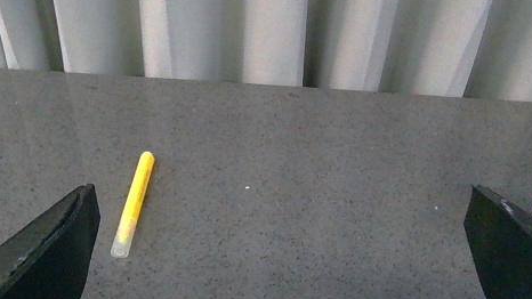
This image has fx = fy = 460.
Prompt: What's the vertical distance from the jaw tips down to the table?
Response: about 0.246 metres

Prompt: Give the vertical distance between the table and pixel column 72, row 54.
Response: about 0.036 metres

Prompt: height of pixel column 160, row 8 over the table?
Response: about 0.112 metres

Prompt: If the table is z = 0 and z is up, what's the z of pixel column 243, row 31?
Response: about 0.074 metres

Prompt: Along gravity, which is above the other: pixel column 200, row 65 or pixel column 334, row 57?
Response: pixel column 334, row 57

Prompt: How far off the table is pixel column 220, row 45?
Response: about 0.048 metres

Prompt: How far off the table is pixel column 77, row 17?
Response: about 0.093 metres

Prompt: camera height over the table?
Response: about 0.316 metres

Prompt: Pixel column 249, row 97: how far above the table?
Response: about 0.000 metres

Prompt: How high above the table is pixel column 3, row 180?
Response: about 0.000 metres

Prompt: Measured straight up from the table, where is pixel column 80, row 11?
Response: about 0.100 metres

